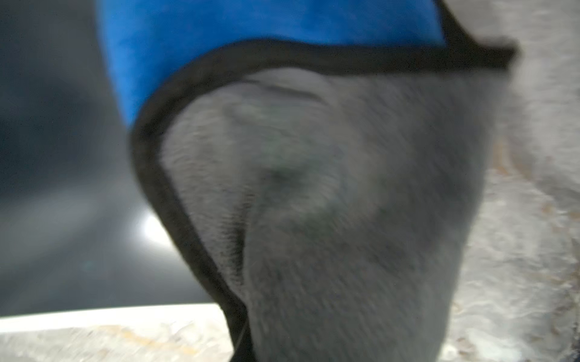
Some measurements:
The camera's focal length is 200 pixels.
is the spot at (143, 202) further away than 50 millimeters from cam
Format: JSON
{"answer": true}
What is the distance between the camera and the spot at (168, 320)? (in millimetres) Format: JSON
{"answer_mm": 109}
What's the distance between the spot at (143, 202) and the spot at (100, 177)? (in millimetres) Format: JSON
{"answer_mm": 20}
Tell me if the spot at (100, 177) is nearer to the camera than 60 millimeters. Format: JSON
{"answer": false}
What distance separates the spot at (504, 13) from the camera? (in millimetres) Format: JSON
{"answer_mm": 83}
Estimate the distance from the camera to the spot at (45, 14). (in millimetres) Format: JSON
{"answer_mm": 76}
